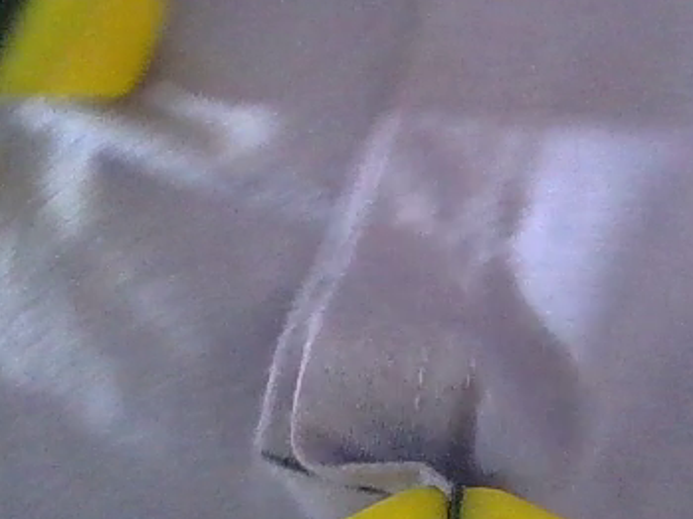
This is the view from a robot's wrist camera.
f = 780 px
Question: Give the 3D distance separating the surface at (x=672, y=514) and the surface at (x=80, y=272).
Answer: Approx. 9.8 centimeters.

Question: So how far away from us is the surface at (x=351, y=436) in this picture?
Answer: Approx. 11.4 centimeters.

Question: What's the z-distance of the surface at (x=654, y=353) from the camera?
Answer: Approx. 11.3 centimeters.

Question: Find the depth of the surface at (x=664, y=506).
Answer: Approx. 10.9 centimeters.

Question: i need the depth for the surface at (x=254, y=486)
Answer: Approx. 11.9 centimeters.

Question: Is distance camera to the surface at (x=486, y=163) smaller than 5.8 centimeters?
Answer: No.

